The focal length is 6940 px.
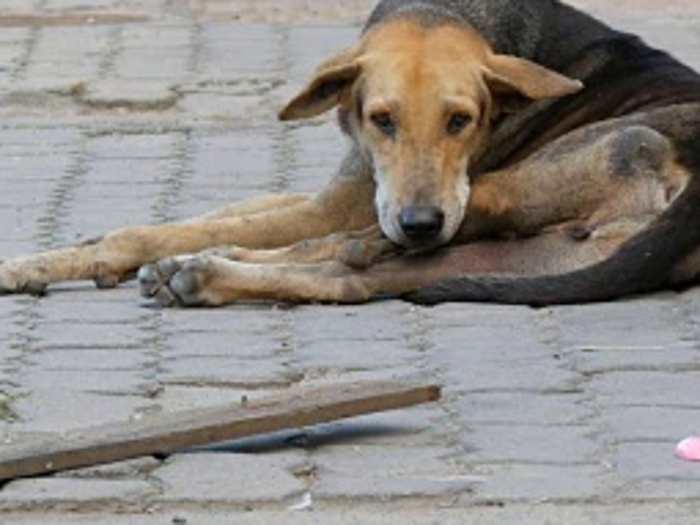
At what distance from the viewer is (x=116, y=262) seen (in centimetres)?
1422

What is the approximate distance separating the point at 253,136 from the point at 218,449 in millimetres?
6602

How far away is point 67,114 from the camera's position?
61.6 feet

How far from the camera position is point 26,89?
1942 centimetres

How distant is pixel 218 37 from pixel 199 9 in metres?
1.38

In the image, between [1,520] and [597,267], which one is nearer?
[1,520]

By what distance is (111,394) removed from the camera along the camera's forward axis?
12161 millimetres

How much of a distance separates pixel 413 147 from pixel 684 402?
220cm

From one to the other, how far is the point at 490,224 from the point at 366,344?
123 centimetres

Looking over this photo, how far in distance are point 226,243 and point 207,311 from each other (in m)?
0.70

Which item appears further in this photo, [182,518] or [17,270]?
[17,270]

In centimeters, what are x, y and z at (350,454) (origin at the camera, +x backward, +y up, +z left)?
(-1127, -31, 0)

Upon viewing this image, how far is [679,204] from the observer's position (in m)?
13.6

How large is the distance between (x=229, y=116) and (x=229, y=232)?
164 inches

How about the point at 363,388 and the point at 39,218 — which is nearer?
the point at 363,388

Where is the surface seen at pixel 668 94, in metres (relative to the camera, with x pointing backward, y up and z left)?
(-14.39, 0.35, -0.66)

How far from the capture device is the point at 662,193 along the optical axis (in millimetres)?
13748

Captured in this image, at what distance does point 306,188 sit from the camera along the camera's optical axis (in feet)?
53.4

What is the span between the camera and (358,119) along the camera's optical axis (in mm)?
14365

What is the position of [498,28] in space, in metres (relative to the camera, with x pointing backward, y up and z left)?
(-14.92, 0.50, -0.32)

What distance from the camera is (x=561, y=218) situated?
46.3ft
